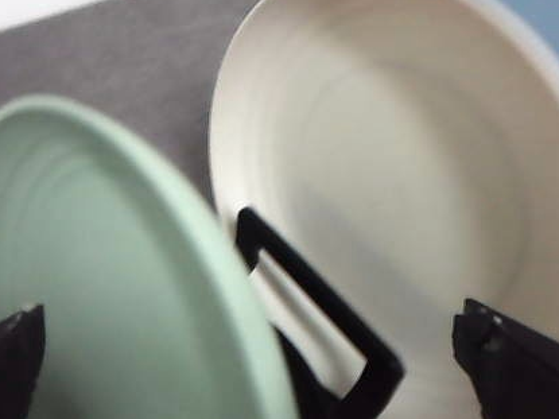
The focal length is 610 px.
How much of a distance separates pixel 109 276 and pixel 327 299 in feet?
0.356

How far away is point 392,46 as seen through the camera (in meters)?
0.240

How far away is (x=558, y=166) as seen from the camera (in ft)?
0.632

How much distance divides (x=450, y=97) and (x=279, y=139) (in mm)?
112

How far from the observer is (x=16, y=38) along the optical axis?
52.4cm

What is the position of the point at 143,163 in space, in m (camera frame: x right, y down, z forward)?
(-0.038, -0.013, 0.170)

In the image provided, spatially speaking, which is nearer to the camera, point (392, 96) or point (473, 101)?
point (473, 101)

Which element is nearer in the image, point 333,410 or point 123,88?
point 333,410

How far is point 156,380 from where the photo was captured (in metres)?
0.200

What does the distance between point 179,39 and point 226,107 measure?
248mm

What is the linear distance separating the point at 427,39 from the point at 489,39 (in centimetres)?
3.1

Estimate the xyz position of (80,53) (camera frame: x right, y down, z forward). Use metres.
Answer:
(-0.171, -0.134, 0.517)

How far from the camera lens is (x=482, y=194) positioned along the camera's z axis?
23.4 cm

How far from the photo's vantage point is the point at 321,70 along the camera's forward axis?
0.938ft

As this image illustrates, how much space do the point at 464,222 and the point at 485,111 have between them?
2.15 inches

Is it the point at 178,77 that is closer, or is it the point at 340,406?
the point at 340,406

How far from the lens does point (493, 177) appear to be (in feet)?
0.738

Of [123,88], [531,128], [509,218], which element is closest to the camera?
[531,128]

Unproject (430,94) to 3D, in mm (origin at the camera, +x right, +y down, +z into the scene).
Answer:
(58, -44, 237)

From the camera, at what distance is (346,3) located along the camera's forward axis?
0.802 ft

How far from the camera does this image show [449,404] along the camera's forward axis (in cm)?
26.9

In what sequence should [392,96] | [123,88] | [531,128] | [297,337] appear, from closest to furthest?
[531,128]
[392,96]
[297,337]
[123,88]
